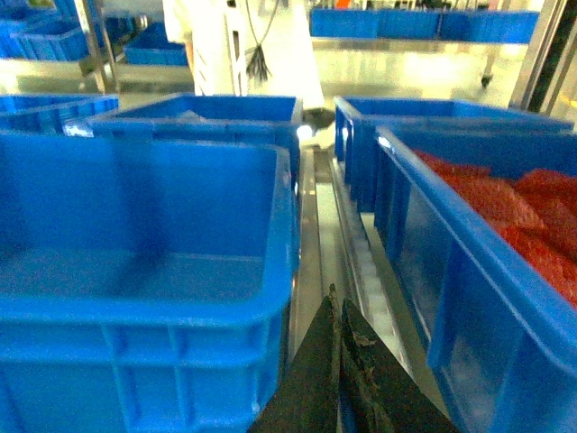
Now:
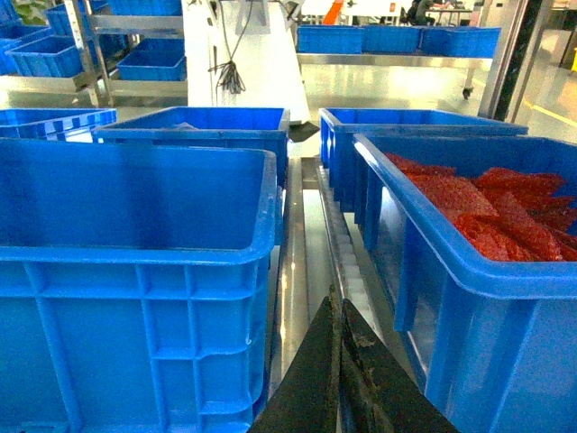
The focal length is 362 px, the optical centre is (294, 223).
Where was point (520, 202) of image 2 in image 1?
[571, 211]
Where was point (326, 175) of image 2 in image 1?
[341, 170]
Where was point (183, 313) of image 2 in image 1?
[170, 378]
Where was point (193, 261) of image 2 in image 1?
[181, 318]
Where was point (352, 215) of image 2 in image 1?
[371, 217]
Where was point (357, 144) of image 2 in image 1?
[380, 139]
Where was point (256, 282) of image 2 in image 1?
[267, 339]
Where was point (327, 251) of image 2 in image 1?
[342, 254]
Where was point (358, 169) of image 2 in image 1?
[380, 166]
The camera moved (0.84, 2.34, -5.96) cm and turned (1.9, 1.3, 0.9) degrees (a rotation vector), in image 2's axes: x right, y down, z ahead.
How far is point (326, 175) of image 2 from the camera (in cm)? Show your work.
Same point in image 1: (341, 170)
Lens distortion: small
With the camera's turn undone = (341, 170) rotated by (-1.9, -1.3, -0.9) degrees = (332, 182)
Shift in y = 182 - 175 = 7 px, too small to triangulate
Depth ≈ 92.8 cm
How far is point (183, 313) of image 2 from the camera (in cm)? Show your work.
Same point in image 1: (170, 378)
Lens distortion: small
With the camera's turn undone = (170, 378) rotated by (-1.9, -1.3, -0.9) degrees = (161, 396)
Shift in y = 396 - 313 = 83 px
Pixels from centre = 396 - 223 = 173 px
Depth = (focal length × move down - pixels from centre × move ahead) / shift = (362 × 2.34 - 173 × (-5.96)) / 83 = (847.08 - (-1031.08)) / 83 = 1878.16 / 83 = 22.6 cm
